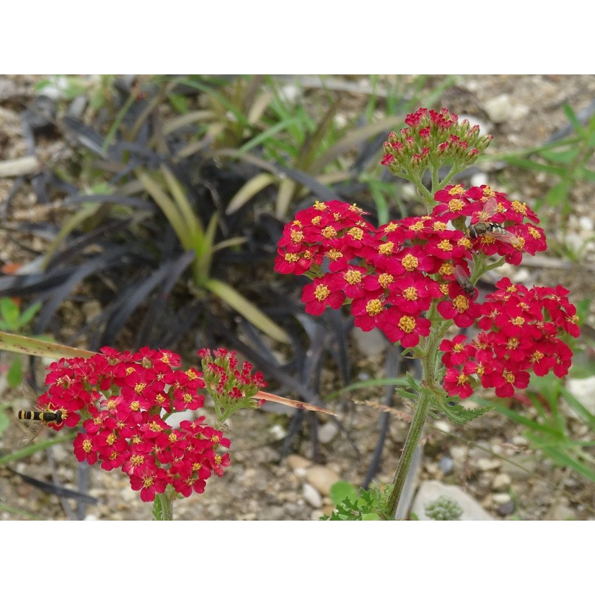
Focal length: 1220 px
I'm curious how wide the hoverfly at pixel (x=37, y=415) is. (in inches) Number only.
0.6

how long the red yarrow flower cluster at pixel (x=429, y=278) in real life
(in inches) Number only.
3.5

